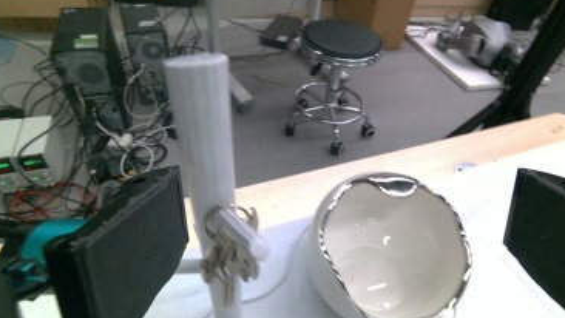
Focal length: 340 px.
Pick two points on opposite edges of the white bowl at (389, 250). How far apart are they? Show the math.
Real size ≈ 13.2 cm
Edges: (311, 253), (470, 253)
Size in pixels = 470 - 311 = 159 px
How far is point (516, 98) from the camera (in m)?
1.342
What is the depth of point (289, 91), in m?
1.784
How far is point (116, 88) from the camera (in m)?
1.302
